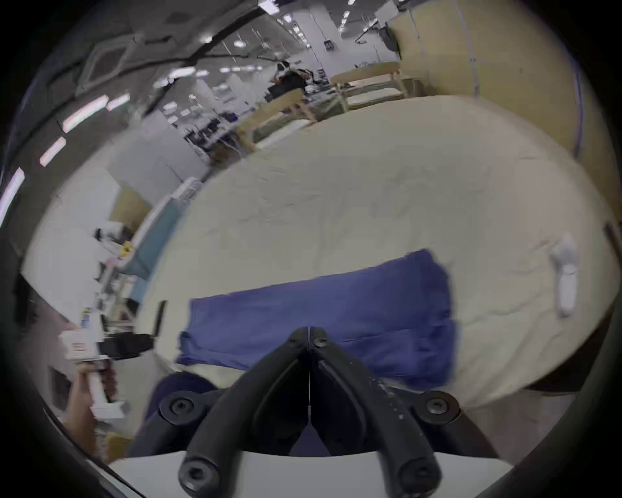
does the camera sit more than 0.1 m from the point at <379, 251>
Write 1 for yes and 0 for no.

1

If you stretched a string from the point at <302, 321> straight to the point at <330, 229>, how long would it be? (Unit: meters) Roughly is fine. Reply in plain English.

A straight line from the point at <302, 321> to the point at <330, 229> would be 0.20 m long.

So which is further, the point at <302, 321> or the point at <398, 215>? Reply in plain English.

Of the point at <302, 321> and the point at <398, 215>, the one sitting further away is the point at <398, 215>.

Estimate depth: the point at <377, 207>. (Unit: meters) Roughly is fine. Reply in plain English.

Looking through the camera, the point at <377, 207> is about 0.36 m away.

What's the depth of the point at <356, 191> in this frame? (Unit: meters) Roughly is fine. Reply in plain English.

Along the camera's viewing axis, the point at <356, 191> is 0.41 m out.

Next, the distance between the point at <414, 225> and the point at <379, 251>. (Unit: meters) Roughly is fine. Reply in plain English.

The straight-line distance between the point at <414, 225> and the point at <379, 251> is 0.08 m.

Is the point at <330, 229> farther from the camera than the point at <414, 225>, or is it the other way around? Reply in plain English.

Of the two, the point at <330, 229> and the point at <414, 225>, the farther is the point at <330, 229>.

